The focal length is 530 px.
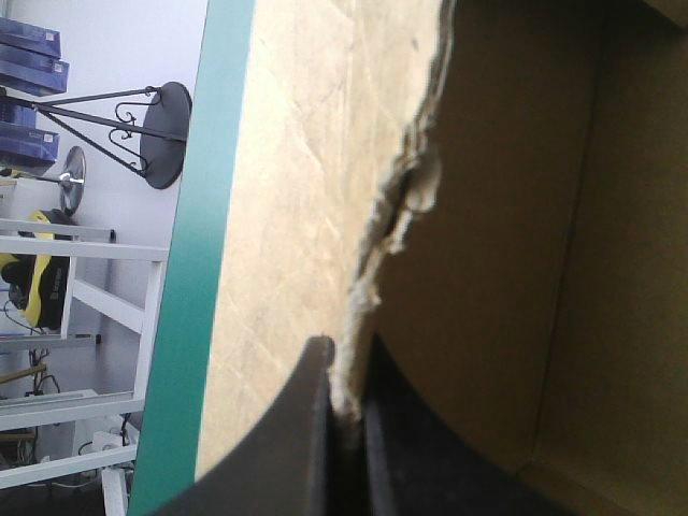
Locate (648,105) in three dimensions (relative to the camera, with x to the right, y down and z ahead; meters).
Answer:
(0.135, -0.055, 0.235)

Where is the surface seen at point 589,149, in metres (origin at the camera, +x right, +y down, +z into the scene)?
(0.116, -0.038, 0.250)

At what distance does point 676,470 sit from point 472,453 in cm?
19.3

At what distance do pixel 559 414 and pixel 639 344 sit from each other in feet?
0.159

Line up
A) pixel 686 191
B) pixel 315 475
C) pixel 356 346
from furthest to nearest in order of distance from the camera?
pixel 686 191 > pixel 356 346 > pixel 315 475

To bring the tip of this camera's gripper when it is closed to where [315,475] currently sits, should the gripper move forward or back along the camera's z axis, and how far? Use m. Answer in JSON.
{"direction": "back", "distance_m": 0.054}

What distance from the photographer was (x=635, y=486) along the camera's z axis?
8.70 inches

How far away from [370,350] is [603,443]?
0.604 feet

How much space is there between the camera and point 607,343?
241 millimetres

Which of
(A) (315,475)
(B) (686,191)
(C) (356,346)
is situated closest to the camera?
(A) (315,475)

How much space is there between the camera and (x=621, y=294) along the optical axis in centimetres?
23.8

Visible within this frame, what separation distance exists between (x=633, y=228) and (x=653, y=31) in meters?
0.088

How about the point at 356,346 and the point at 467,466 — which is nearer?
the point at 467,466

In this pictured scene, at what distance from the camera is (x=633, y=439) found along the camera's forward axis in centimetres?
22.5

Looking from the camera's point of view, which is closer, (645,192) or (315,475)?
(315,475)

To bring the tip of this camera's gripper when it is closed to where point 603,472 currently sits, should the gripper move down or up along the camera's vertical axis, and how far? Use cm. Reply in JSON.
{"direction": "down", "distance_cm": 7.2}

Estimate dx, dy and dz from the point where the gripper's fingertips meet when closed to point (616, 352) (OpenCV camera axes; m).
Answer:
(0.121, 0.022, 0.118)

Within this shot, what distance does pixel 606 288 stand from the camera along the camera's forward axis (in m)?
0.242

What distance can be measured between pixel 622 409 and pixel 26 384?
15.041ft

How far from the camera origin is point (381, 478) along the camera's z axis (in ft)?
0.214

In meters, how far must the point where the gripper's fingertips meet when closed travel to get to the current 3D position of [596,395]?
0.170

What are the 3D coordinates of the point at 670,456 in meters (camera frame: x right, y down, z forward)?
(0.131, 0.090, 0.214)

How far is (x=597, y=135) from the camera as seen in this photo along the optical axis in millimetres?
248

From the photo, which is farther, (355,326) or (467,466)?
(355,326)

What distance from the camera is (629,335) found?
9.25 inches

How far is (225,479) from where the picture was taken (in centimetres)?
6.6

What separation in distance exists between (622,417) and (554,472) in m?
0.041
